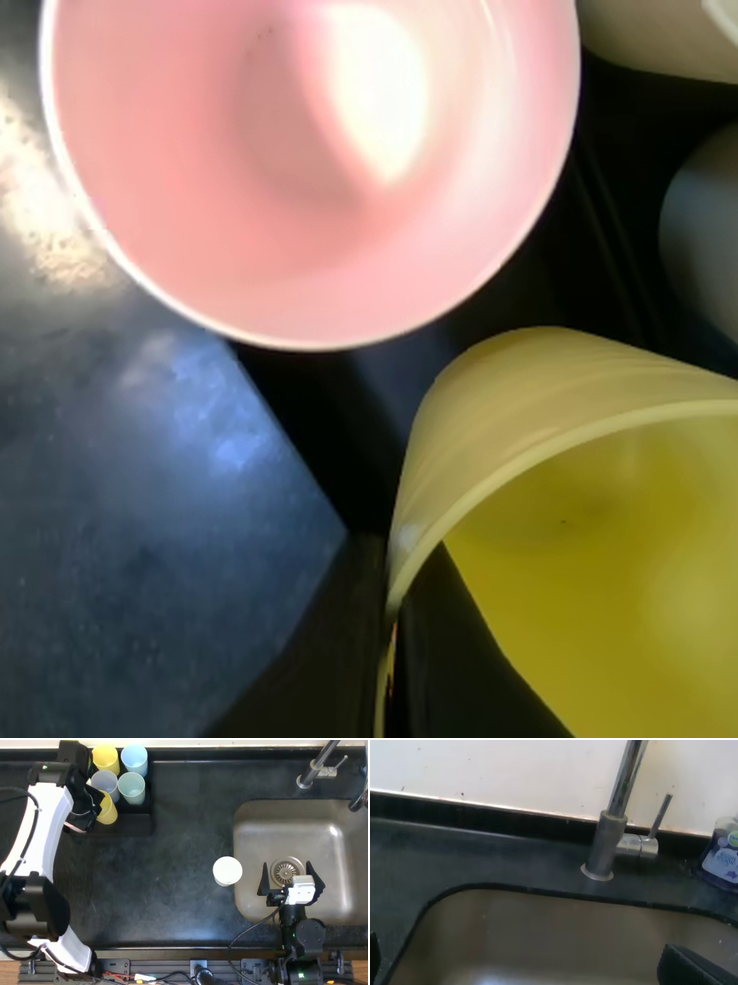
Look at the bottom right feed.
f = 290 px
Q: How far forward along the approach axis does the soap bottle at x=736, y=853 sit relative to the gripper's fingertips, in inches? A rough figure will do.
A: 10
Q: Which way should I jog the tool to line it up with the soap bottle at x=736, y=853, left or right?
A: right
